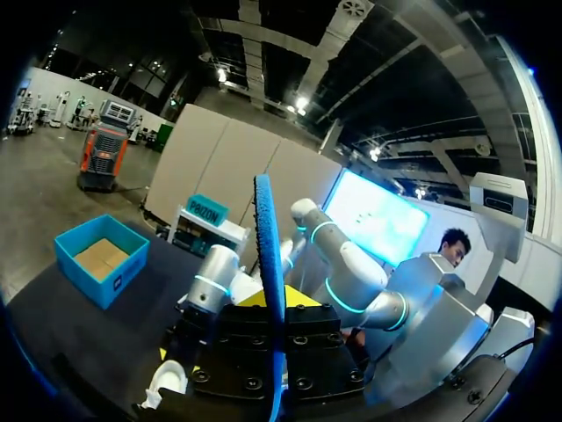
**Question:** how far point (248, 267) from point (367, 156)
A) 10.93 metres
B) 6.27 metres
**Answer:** B

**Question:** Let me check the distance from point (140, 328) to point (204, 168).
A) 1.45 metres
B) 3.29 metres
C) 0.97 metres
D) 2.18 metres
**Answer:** D

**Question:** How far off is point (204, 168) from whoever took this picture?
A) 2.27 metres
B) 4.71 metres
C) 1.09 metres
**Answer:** A

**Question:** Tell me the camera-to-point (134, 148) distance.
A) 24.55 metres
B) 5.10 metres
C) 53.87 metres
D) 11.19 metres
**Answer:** B

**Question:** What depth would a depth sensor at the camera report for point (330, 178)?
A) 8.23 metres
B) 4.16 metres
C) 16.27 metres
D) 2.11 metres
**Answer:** D

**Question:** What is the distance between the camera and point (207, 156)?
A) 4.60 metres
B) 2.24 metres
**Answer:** B

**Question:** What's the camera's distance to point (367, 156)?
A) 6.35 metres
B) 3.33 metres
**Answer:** A

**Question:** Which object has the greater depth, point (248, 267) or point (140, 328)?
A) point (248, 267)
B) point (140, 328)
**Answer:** A

